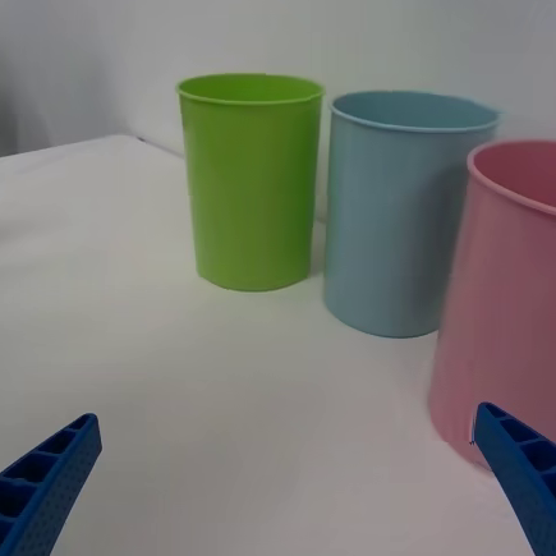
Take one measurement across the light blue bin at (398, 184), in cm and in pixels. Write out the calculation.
True size ≈ 26.6 cm
Edge pixels: (396, 337), (417, 92)
Size in pixels = √((417 − 396)² + (337 − 92)²) = 246 px
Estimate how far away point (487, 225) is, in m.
0.317
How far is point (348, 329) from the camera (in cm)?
54.4
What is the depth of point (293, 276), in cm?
61.6
